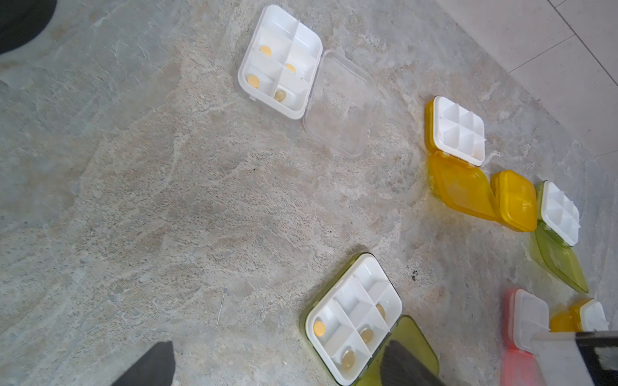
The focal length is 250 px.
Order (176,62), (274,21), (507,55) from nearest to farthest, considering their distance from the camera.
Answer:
1. (176,62)
2. (274,21)
3. (507,55)

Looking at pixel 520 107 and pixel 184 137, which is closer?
pixel 184 137

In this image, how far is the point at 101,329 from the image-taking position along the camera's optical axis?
136 mm

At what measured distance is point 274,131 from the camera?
22.9cm

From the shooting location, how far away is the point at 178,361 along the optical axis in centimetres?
15.4

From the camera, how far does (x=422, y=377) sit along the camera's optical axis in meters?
0.075

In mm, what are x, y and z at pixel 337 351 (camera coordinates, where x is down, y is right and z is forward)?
(123, 22, 209)

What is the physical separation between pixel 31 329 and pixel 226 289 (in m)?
0.111

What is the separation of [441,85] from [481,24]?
16.3cm

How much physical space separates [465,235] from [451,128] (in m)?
0.122

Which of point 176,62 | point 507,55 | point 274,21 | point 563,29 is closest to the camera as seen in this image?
point 176,62

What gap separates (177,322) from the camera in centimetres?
15.8

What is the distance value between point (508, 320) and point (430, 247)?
142mm

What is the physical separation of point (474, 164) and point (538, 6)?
0.250 meters

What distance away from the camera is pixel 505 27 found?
450 millimetres

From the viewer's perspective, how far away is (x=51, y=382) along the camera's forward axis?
120 millimetres

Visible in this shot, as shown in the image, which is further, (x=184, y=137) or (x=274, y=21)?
(x=274, y=21)

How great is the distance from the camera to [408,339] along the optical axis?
25.2 cm

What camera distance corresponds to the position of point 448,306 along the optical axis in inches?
11.48

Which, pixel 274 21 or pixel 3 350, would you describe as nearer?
pixel 3 350

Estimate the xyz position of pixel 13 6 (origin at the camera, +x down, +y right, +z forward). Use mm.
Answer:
(-110, -184, 141)

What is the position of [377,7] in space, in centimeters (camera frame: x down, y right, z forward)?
(-21.7, 8.2, 34.2)

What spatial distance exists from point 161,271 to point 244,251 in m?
0.060
